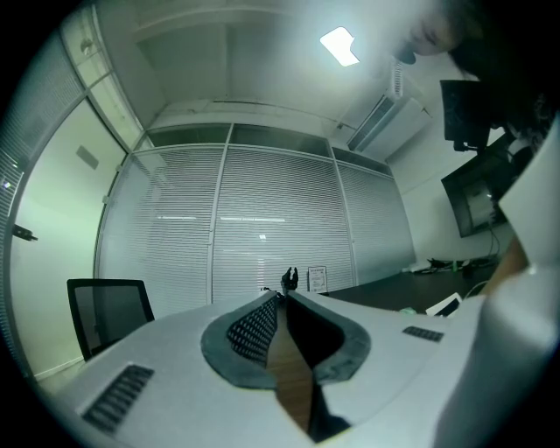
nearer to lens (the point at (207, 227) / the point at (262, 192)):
the point at (207, 227)
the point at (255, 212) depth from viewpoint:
1135 millimeters
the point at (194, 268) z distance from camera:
896 millimeters
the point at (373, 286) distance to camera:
997 millimeters
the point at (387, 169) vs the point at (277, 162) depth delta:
543 millimeters
